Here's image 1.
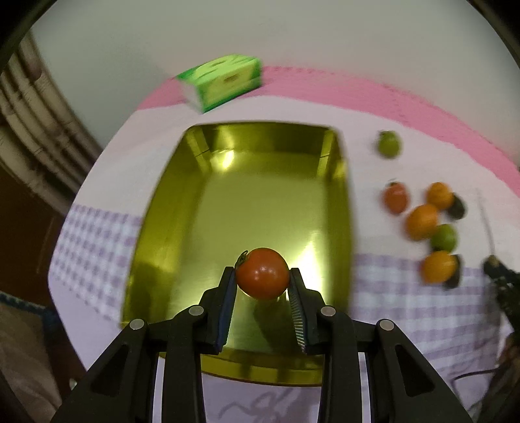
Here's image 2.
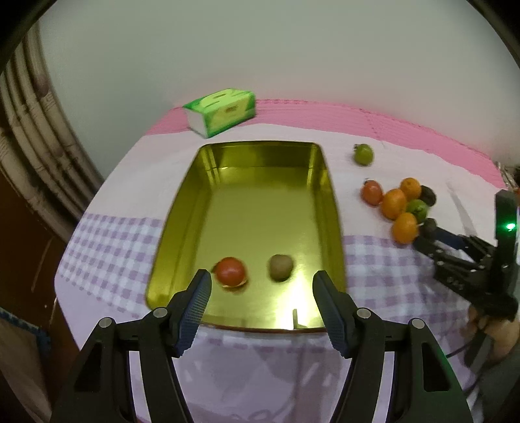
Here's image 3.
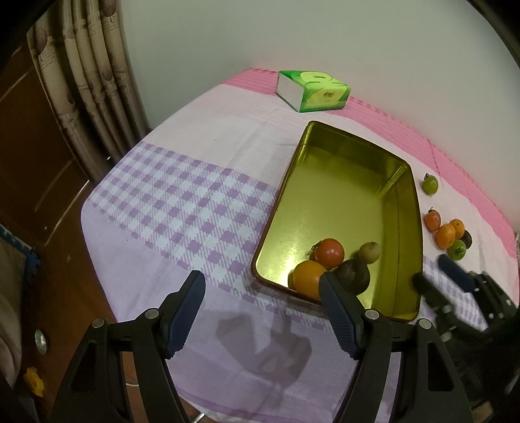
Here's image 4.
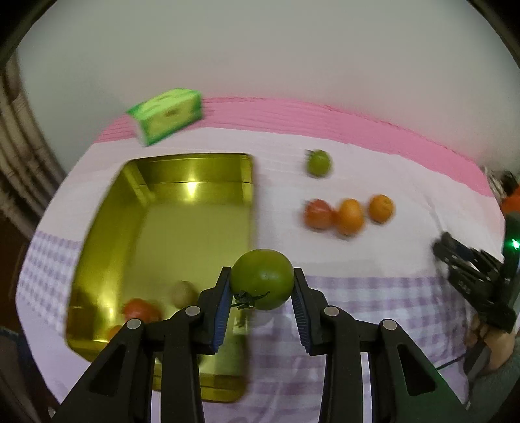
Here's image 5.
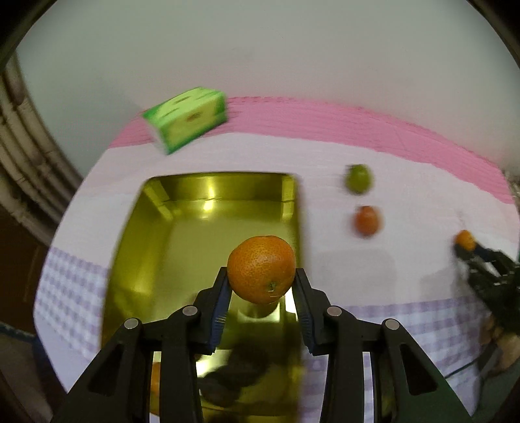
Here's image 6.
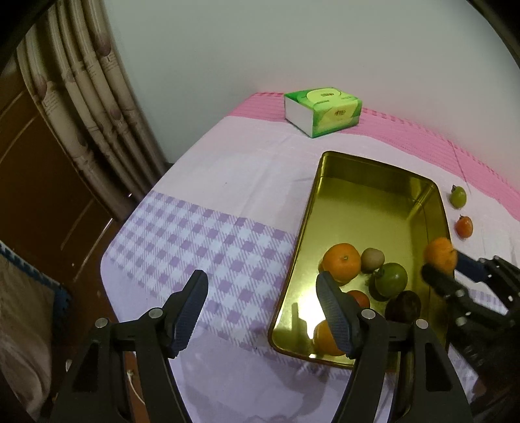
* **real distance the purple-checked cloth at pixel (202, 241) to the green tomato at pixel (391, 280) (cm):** 21.5
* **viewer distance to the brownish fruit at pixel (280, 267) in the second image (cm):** 18.7
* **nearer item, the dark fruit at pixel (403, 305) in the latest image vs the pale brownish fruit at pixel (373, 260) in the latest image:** dark fruit
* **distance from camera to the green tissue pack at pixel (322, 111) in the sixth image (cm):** 29.2
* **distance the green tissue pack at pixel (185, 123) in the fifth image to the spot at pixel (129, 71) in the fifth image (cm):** 30.3
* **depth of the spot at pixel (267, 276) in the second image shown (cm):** 20.2
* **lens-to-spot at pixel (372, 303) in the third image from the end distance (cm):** 16.7
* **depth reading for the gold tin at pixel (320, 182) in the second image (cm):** 25.2
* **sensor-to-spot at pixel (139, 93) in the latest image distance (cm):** 65.6
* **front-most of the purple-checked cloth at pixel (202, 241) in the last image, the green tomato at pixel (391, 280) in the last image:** green tomato
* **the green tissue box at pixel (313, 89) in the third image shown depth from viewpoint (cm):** 30.3
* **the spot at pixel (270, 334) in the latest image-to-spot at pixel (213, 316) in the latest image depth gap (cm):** 5.5
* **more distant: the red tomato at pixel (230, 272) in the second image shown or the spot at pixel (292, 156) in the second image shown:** spot at pixel (292, 156) in the second image shown
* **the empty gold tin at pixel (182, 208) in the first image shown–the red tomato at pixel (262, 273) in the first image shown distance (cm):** 13.9
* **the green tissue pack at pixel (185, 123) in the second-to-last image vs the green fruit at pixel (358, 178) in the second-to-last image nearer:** green fruit
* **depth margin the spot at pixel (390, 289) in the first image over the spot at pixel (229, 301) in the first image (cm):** 6.5
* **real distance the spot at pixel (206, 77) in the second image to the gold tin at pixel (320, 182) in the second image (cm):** 44.1
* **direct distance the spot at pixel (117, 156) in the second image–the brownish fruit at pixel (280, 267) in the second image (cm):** 90.9
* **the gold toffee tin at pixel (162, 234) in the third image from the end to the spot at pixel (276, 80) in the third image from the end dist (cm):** 39.1
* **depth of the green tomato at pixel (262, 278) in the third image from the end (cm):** 9.9
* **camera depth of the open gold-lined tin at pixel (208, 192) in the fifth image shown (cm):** 22.2
